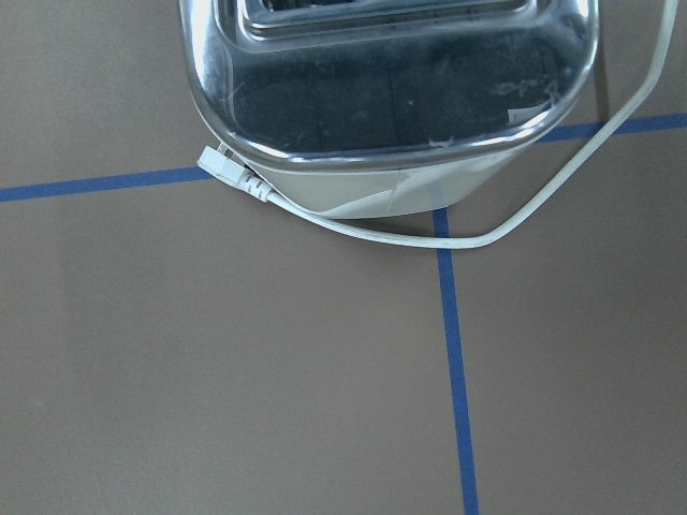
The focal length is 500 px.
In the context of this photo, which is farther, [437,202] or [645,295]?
[645,295]

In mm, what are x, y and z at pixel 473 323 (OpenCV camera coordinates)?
(92, 45, 353)

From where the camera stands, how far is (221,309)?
365 millimetres

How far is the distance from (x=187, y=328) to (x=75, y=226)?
4.53 inches

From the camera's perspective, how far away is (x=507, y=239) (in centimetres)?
35.3

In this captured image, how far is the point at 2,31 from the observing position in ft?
1.255

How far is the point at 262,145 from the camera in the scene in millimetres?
181

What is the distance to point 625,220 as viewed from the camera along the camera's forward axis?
349mm

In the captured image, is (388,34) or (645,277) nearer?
(388,34)

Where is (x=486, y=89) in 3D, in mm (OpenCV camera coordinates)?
(50, -60, 174)

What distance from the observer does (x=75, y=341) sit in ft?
1.216

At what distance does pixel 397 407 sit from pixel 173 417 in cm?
16.4

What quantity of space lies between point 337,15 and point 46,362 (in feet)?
1.102

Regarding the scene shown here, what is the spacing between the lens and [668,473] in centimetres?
34.2

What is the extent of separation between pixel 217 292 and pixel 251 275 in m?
0.028

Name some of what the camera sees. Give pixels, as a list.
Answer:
- white cord [420, 241]

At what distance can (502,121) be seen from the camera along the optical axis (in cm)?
17.5
